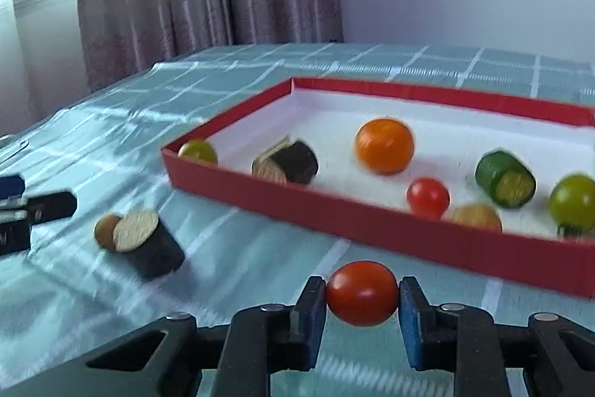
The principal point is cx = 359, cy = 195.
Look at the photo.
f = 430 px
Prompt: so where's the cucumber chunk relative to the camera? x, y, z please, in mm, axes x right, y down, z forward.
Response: 90, -3, 258

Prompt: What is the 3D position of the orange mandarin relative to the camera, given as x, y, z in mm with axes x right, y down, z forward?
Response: 17, -27, 302

